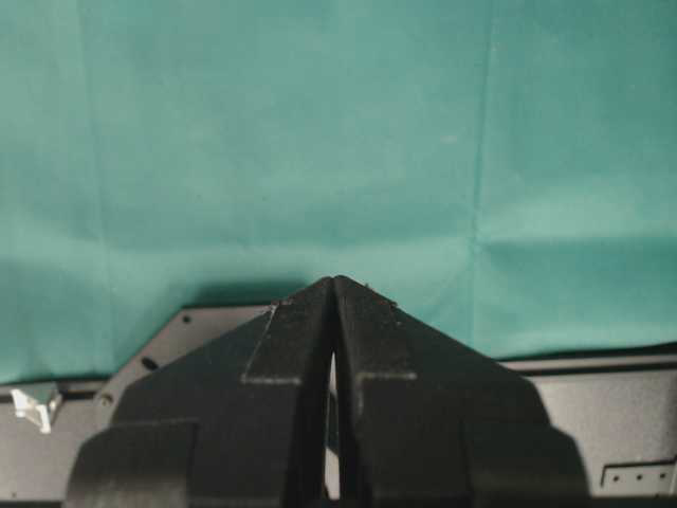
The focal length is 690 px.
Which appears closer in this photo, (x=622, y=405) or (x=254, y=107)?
(x=254, y=107)

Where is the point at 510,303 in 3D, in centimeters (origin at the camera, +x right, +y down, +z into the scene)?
(11.1, 2.5, 43.6)

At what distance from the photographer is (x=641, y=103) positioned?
0.397 meters

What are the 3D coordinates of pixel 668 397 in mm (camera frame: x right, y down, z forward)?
(232, 93, 478)

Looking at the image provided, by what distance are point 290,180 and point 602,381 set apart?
25.4cm

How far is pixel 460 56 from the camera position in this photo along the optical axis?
0.376 meters

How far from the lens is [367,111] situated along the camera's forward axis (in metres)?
0.382

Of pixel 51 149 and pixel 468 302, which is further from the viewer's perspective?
pixel 468 302

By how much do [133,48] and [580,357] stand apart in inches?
13.16

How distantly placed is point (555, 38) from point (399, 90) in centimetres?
9.0

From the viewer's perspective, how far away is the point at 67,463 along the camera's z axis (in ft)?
1.465

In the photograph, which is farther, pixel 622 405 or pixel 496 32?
pixel 622 405

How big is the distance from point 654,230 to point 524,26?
0.154 m

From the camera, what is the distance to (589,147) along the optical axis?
15.86 inches

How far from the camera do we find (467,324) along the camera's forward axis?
0.438 m

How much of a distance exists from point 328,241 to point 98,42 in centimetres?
16.4

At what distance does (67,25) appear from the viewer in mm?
351

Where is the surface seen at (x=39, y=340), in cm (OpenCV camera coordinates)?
(-17.7, 4.6, 41.3)

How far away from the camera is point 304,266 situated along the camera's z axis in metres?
0.412

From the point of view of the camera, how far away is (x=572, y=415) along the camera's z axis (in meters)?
0.473

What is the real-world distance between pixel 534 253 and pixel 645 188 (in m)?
0.076
